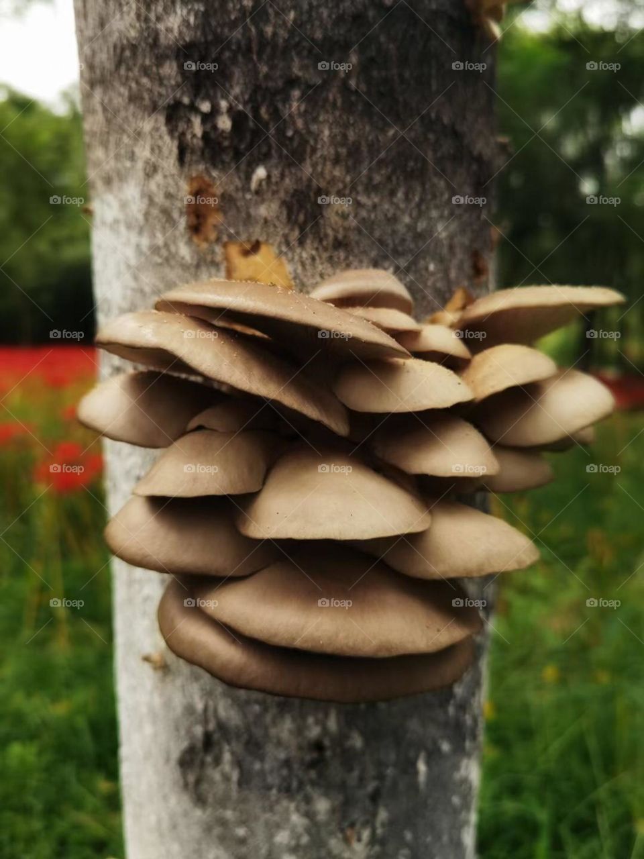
1. Width of the mushroom cluster located at <336, 471> greater than 4 inches?
yes
2. what is distance of the mushroom cluster located at <336, 471> to the camera
In inches, please. Round it. Leave out the unit.
15
3. how big is the mushroom cap located at <300, 663> lengthwise
In inches, please. Round it. Leave out the unit.
4
